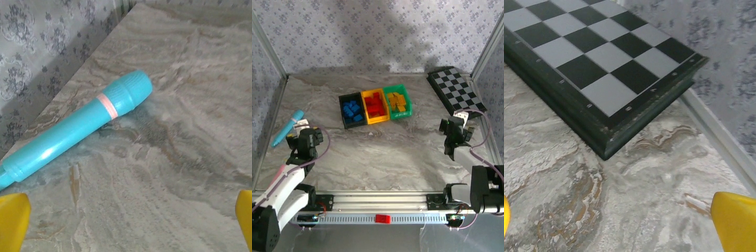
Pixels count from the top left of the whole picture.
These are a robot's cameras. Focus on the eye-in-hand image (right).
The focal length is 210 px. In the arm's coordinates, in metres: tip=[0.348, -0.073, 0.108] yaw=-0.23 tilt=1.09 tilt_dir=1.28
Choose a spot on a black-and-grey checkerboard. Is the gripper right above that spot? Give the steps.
Black-and-grey checkerboard: at (592, 50)
Spot straight below the gripper: (598, 236)
Offset right in the image ≈ -0.013 m
Offset up in the image ≈ 0.185 m
Image right, in the arm's axes = (cos(yaw), sin(yaw)) = (cos(-0.23), sin(-0.23)) = (0.974, -0.228)
Image up, in the arm's axes = (-sin(yaw), cos(yaw)) = (0.228, 0.974)
Move = offset right × image right + offset up × image up = -0.013 × (0.974, -0.228) + 0.185 × (0.228, 0.974) = (0.030, 0.183) m
Target = tip + move = (0.348, -0.073) + (0.030, 0.183) = (0.378, 0.110) m
Distance to move = √(0.030² + 0.183²) = 0.185 m
Lined up (within 0.02 m)? 0.185 ≥ 0.02, so no
